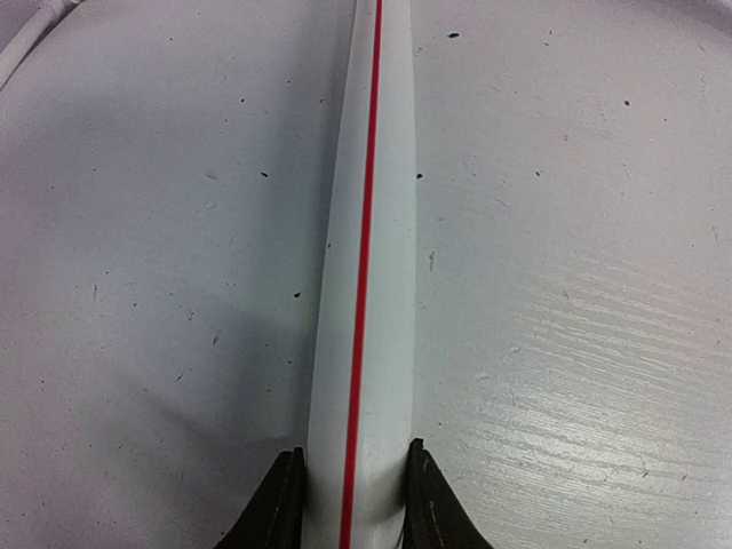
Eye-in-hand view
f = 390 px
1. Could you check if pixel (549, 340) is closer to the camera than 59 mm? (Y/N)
N
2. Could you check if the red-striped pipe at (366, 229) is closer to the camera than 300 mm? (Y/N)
Y
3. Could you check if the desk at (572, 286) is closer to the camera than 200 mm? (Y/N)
Y
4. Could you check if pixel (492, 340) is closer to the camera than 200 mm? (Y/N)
Y
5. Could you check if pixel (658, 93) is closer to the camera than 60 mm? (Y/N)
N
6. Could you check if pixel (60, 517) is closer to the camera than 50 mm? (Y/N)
N
